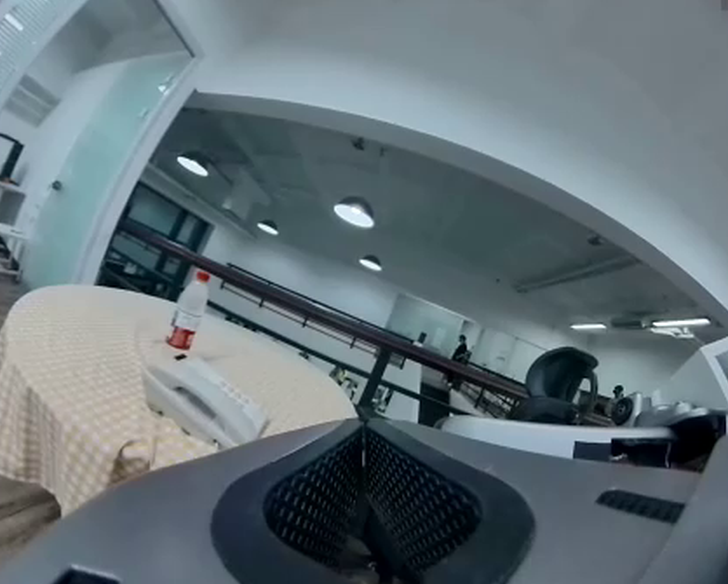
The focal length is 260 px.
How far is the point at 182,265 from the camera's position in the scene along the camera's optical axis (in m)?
1.486

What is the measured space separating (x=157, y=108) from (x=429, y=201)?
4005 millimetres

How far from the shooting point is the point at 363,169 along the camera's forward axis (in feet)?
13.731

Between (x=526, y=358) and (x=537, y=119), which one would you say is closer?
(x=537, y=119)

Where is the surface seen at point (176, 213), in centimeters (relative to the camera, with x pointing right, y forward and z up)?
(-425.6, 511.3, 178.1)

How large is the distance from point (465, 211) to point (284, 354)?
4.135 meters

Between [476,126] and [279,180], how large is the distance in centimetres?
514.2

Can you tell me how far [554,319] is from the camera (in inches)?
227.80

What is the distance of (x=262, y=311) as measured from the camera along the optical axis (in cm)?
674.6

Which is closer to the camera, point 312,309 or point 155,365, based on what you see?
point 155,365

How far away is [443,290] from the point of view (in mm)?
6011

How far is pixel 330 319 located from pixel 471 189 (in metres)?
3.344

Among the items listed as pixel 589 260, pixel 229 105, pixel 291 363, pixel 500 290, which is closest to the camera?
pixel 291 363

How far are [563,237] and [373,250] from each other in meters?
3.910

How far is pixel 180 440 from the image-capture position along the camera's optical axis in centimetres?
31.1

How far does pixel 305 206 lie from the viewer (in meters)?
6.091

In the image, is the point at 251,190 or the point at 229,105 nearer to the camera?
the point at 229,105

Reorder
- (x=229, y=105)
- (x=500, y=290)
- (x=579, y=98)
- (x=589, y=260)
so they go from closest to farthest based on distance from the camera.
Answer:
(x=579, y=98) → (x=229, y=105) → (x=589, y=260) → (x=500, y=290)

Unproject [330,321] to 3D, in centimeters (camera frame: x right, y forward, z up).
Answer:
(-17.7, 135.8, -15.5)

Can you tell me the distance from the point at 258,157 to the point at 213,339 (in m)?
5.235

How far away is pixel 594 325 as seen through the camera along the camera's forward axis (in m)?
5.283

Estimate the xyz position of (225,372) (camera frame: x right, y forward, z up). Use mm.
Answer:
(-360, 625, -210)

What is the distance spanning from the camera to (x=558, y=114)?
1.301 metres
